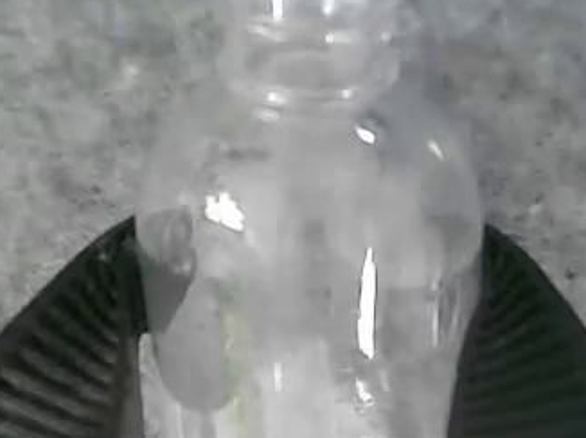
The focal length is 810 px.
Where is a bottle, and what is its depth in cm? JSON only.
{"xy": [311, 207], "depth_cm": 11.8}
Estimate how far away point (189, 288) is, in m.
0.12
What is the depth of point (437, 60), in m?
0.11
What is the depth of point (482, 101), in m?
0.11
